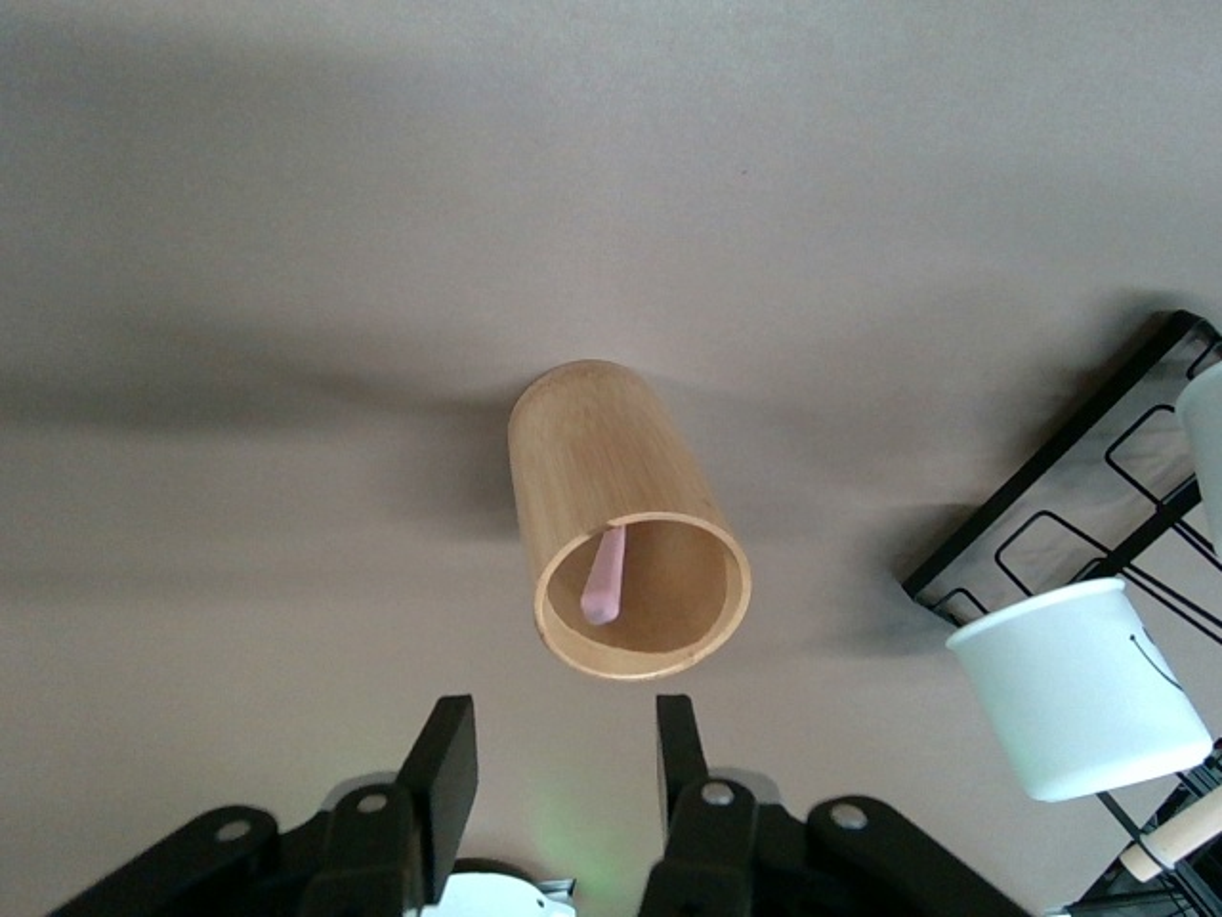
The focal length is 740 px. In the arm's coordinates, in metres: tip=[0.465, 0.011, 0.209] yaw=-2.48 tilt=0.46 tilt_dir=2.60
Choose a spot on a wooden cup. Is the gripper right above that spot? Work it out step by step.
Wooden cup: at (600, 459)
Where the gripper would land: (508, 361)
Error right in the image ≈ 0.028 m
Error up in the image ≈ -0.004 m
Image right, in the arm's axes = (cos(yaw), sin(yaw)) = (cos(-2.48), sin(-2.48)) = (-0.789, -0.614)
Image up, in the arm's axes = (-sin(yaw), cos(yaw)) = (0.614, -0.789)
Move = error right · image right + error up · image up = 0.028 · (-0.789, -0.614) + (-0.004) · (0.614, -0.789) = (-0.025, -0.014) m
Target = tip + move = (0.465, 0.011) + (-0.025, -0.014) = (0.440, -0.003) m
Length of the move = √((-0.025)² + (-0.014)²) = 0.029 m
Lined up (within 0.02 m)? 0.029 ≥ 0.02, so no
